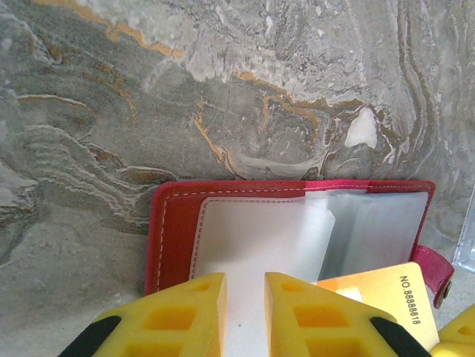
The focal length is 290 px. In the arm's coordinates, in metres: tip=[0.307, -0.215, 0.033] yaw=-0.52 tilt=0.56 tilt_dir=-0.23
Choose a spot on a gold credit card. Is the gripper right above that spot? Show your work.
Gold credit card: at (393, 289)
Spot straight below the gripper: (224, 266)
Offset right in the picture ≈ 0.057 m
Offset up in the picture ≈ -0.012 m
Picture right, in the arm's axes = (cos(yaw), sin(yaw)) = (cos(-0.52), sin(-0.52)) = (0.868, -0.497)
Picture up, in the arm's axes = (-sin(yaw), cos(yaw)) = (0.497, 0.868)
Move = offset right * picture right + offset up * picture up = 0.057 * (0.868, -0.497) + (-0.012) * (0.497, 0.868) = (0.044, -0.039) m
Target = tip + move = (0.307, -0.215) + (0.044, -0.039) = (0.351, -0.254) m
Distance to move = sqrt(0.044^2 + (-0.039)^2) = 0.059 m
Lined up (within 0.02 m)? 0.059 >= 0.02, so no
